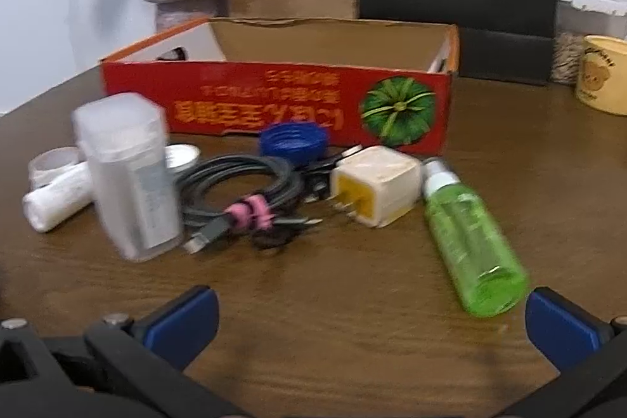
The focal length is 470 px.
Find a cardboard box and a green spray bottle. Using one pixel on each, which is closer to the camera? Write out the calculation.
Cardboard box: at (374, 83), depth ≈ 36.3 cm
Green spray bottle: at (491, 280), depth ≈ 21.5 cm
Comparison: 21.5 < 36.3
Closer to the camera: green spray bottle
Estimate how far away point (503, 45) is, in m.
0.58
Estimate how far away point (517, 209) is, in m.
0.32
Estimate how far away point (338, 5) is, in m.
0.63
